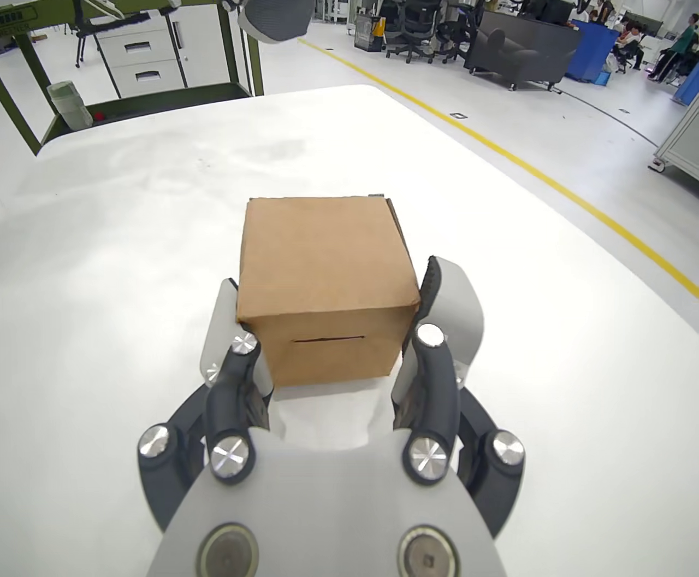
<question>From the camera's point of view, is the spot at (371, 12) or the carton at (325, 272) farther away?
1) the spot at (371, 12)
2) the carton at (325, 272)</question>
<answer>1</answer>
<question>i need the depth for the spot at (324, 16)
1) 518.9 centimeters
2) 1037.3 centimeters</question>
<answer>1</answer>
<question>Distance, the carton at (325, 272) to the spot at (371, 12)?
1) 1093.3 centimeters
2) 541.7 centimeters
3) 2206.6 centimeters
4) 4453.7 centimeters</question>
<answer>2</answer>
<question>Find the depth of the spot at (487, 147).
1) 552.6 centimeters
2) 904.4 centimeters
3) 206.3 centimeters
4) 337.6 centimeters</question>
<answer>3</answer>
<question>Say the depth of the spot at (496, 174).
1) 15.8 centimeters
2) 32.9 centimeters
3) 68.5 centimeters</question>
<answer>2</answer>
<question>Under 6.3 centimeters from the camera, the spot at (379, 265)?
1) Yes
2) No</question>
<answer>2</answer>
